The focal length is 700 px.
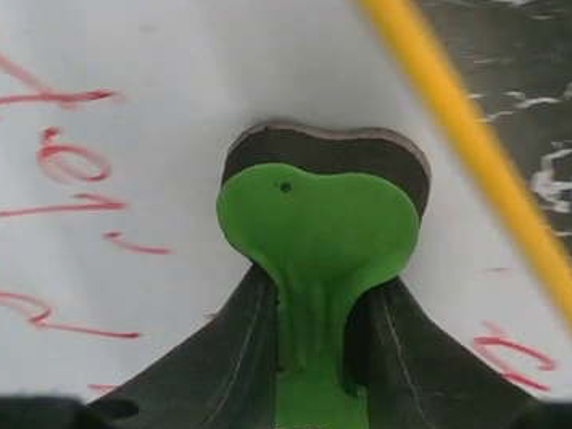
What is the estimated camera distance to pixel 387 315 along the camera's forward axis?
0.11 m

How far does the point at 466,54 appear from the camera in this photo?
330 mm

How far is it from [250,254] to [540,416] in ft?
0.31

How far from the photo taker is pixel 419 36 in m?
0.12

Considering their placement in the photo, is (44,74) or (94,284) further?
(94,284)

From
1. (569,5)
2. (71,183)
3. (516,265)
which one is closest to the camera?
(516,265)

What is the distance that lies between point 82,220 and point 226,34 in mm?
76

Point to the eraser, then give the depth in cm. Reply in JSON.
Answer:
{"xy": [318, 226], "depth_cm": 12.1}

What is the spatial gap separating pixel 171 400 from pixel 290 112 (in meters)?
0.07

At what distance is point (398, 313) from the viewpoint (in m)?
0.11

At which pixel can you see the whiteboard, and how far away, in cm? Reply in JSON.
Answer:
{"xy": [100, 16], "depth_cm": 13.4}

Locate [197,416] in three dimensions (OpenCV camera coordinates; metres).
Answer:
(-0.009, 0.020, 0.071)

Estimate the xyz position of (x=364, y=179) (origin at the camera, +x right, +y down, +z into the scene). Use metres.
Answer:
(0.013, -0.006, 0.116)

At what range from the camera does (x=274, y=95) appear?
133mm

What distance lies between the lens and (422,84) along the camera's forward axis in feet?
0.39

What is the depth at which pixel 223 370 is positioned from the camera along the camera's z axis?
88 millimetres

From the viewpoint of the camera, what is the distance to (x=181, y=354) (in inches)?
3.76

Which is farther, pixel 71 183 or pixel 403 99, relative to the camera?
pixel 71 183
